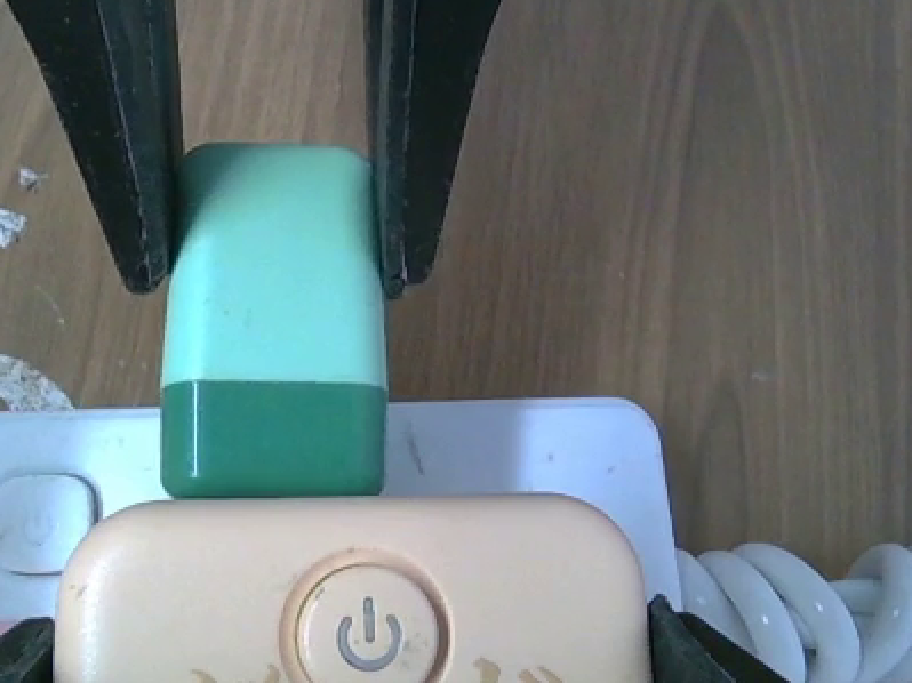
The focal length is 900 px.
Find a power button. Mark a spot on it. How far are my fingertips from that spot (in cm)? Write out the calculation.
Where the fingertips would meet: pixel (360, 669), depth ≈ 9.6 cm
Power button: pixel (369, 643), depth ≈ 7.9 cm
Ahead = object depth - fingertip depth = 7.9 - 9.6 = -1.7 cm
Right of the fingertips ≈ 0.1 cm
Down from the fingertips ≈ -0.8 cm
Straight-line distance = √(ahead² + right² + down²) = √((-1.7)² + 0.1² + (-0.8)²) = 1.9 cm
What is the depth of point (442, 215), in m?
0.105
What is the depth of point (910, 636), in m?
0.149
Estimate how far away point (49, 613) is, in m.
0.133
